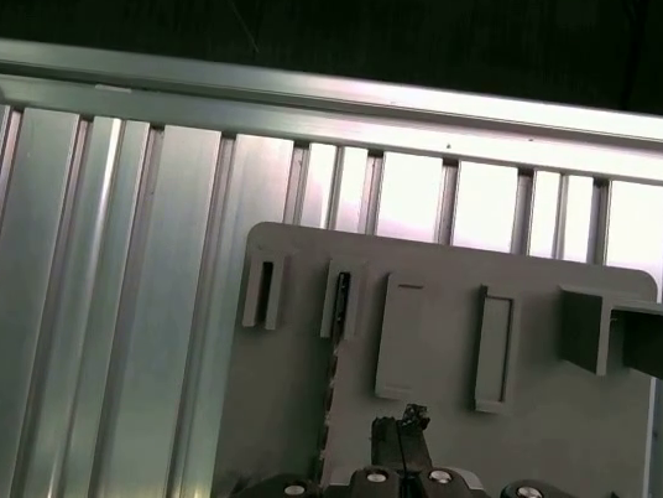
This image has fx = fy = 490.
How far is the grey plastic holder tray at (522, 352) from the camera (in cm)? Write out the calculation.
Real size ~ 20.9 cm
Opposite edges: (232, 356), (648, 410)
Size in pixels = sqrt((648 - 232)**2 + (410 - 356)**2) = 419 px
Depth = focal length * real size / size in pixels = 490 * 20.9 / 419 = 24.4 cm
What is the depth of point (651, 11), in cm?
104.6
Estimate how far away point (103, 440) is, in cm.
24.9
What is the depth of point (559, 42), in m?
1.040
